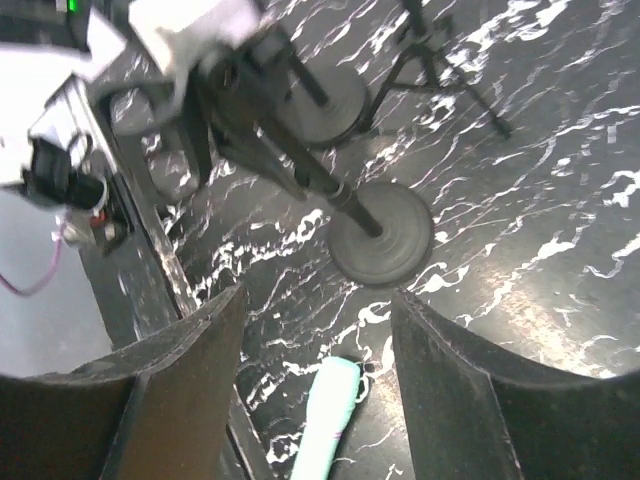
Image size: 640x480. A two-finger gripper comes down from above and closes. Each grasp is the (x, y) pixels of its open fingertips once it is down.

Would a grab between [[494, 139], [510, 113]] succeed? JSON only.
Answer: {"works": true}

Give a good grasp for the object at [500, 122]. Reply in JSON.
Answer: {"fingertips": [[484, 131], [510, 111]]}

